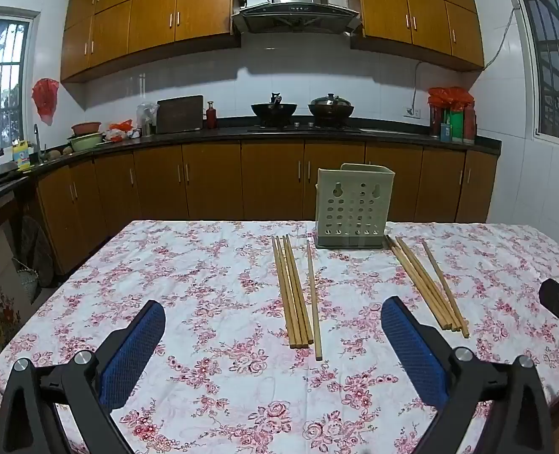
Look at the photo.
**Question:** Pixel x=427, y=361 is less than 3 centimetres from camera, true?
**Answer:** No.

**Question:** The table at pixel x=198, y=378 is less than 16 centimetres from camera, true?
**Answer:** No.

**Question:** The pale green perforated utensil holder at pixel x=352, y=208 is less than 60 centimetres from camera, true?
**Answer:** Yes.

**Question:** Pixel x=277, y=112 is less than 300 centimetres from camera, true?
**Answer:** Yes.

